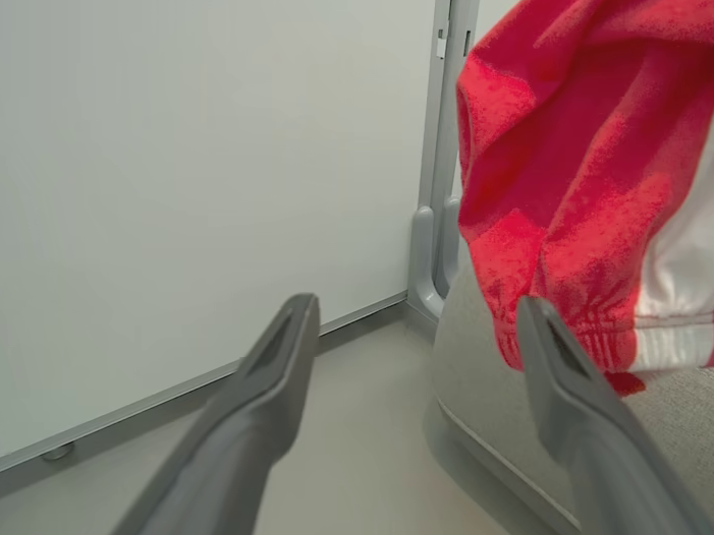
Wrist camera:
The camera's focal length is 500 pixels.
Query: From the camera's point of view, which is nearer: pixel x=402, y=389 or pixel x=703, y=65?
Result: pixel x=703, y=65
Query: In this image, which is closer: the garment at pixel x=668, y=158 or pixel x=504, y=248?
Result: the garment at pixel x=668, y=158
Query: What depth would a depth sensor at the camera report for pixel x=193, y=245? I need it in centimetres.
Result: 60.2 centimetres
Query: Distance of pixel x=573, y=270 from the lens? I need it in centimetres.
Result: 13.5 centimetres
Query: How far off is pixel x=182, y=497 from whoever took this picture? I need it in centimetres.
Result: 6.3 centimetres
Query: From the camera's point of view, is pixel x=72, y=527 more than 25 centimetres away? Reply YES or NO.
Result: YES
